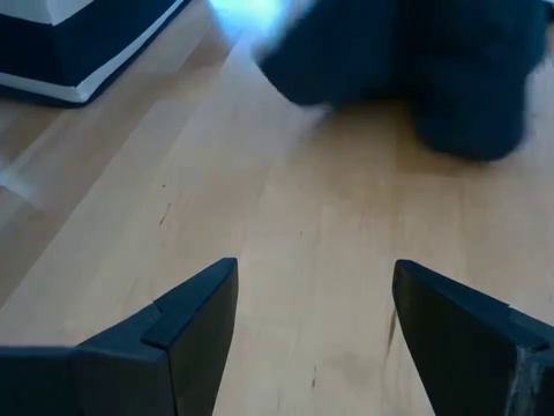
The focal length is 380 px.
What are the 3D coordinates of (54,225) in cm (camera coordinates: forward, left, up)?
(27.4, 16.6, -1.3)

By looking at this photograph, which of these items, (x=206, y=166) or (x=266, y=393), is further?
(x=206, y=166)

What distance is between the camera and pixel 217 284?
0.09 meters

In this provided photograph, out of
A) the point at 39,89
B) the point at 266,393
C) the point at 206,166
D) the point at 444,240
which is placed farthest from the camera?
the point at 39,89

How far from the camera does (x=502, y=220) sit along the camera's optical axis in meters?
0.25

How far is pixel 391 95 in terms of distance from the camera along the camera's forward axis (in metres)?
0.35

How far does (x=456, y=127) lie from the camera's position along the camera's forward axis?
27.7cm

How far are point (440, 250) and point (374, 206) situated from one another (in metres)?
0.05

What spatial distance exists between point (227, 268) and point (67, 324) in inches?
6.98

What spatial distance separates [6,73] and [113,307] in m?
0.29

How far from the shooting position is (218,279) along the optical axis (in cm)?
9.1

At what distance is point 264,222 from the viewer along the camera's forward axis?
26.4 cm

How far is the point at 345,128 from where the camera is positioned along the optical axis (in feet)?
1.07

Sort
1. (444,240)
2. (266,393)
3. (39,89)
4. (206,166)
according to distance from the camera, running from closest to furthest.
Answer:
1. (266,393)
2. (444,240)
3. (206,166)
4. (39,89)

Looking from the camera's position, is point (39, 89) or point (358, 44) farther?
point (39, 89)

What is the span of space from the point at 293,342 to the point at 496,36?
0.22m

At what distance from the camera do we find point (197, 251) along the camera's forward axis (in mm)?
251

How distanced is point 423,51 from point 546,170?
12.9cm

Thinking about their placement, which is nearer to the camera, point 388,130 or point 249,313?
point 249,313

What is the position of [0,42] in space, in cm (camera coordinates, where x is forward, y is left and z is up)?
(32.9, 24.8, 14.9)

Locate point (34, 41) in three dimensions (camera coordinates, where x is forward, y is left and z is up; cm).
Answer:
(32.1, 21.2, 14.5)

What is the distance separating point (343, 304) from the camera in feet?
0.72

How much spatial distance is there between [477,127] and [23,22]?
0.37 metres
